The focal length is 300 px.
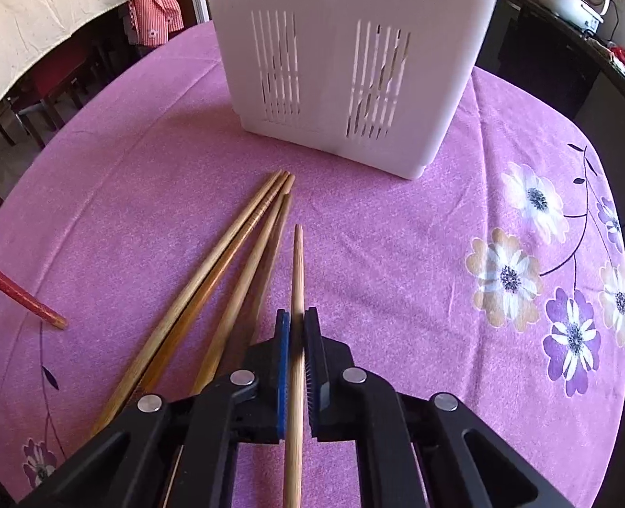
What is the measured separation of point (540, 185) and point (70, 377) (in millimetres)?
359

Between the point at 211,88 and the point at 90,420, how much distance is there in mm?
272

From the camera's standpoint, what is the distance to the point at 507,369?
0.127m

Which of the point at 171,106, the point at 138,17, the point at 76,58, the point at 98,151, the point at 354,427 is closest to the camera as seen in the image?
the point at 354,427

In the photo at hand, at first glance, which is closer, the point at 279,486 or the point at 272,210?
the point at 279,486

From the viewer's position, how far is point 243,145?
0.628 feet

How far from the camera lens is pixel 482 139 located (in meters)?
0.204

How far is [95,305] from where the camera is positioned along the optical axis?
0.451 ft

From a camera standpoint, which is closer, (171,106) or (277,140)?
(277,140)

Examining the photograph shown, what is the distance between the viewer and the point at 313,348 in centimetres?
9.4

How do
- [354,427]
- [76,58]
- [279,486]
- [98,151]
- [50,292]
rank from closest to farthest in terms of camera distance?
[354,427] → [279,486] → [50,292] → [98,151] → [76,58]

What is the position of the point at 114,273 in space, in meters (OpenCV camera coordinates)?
(-0.117, 0.012, 0.147)

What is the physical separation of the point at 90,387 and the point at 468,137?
314 millimetres

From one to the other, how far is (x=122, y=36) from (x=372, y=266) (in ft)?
7.351

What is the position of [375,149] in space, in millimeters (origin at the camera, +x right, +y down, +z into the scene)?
(38, -62, 166)

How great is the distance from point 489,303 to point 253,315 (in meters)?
0.129

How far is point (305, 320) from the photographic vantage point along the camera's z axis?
0.367ft

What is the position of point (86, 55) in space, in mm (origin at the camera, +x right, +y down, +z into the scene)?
(-1237, -1118, 991)

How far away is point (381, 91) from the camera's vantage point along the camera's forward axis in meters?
0.128

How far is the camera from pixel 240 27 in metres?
0.117

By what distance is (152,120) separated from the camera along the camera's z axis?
0.209 m

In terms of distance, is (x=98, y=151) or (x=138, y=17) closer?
(x=98, y=151)

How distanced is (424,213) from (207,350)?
0.466ft
